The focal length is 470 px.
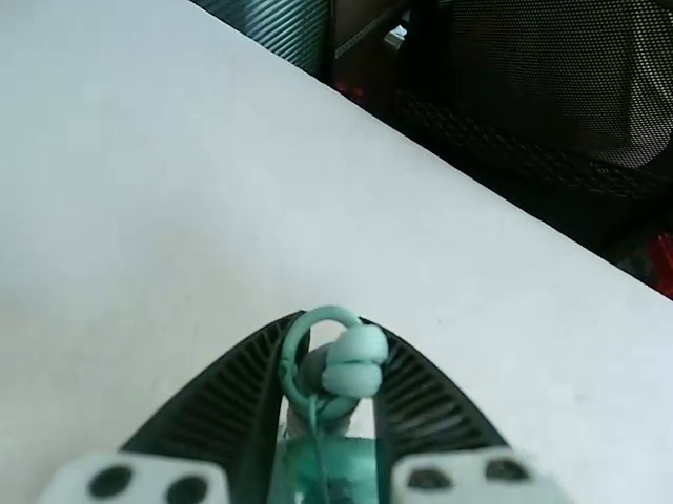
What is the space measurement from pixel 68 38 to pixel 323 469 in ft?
1.71

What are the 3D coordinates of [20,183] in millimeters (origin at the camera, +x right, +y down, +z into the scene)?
(-264, -56, 384)

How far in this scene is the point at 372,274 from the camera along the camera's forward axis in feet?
1.30

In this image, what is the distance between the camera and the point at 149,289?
0.36m

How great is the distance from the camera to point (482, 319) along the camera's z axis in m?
0.39

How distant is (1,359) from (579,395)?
16.48 inches

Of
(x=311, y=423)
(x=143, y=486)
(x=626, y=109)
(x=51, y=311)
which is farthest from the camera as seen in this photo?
(x=626, y=109)

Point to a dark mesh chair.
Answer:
(548, 96)

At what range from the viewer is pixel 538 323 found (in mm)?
396

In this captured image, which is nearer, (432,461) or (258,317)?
(432,461)

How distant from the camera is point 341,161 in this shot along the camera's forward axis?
1.469 feet

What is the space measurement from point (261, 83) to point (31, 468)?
1.229 feet

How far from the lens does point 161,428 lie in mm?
87

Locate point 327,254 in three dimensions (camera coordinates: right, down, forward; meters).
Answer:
(-0.017, 0.002, 0.397)

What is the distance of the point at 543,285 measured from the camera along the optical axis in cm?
41.5

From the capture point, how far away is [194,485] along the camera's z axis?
0.07 meters

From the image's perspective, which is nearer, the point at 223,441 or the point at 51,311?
the point at 223,441

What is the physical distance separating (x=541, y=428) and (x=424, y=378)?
11.66 inches
